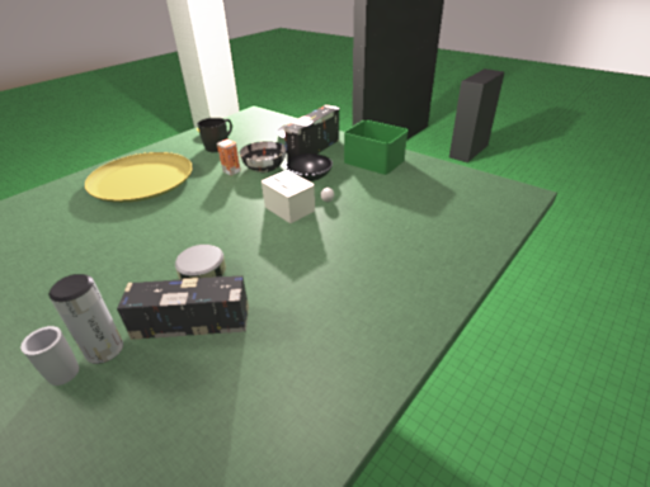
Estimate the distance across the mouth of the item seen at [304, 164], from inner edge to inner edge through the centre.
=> approx. 0.114 m
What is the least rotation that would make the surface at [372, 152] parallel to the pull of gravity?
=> approx. 0°
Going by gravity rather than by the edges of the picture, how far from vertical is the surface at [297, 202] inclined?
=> approx. 0°
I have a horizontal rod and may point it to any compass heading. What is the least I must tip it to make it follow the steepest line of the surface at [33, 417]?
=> approx. 0°
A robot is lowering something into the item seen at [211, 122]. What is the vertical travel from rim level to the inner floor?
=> approx. 0.074 m
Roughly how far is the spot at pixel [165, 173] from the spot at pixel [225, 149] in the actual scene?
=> approx. 0.181 m
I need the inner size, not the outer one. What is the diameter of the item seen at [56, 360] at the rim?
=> approx. 0.039 m
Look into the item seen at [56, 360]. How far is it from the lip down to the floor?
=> approx. 0.070 m
